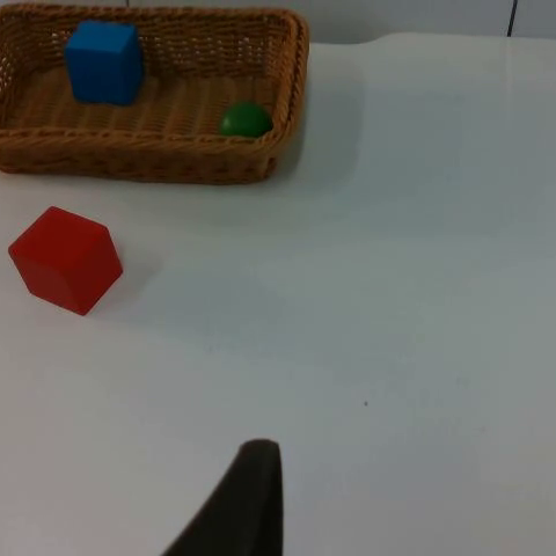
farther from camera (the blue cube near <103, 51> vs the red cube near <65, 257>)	The blue cube.
